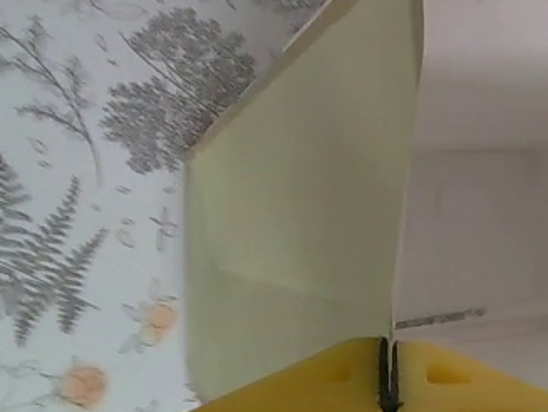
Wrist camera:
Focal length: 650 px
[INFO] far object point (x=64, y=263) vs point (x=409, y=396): point (x=64, y=263)
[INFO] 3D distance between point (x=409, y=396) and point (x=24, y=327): 281 mm
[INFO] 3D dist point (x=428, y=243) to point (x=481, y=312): 47 mm
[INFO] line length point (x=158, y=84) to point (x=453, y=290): 189 mm
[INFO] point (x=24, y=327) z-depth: 324 mm
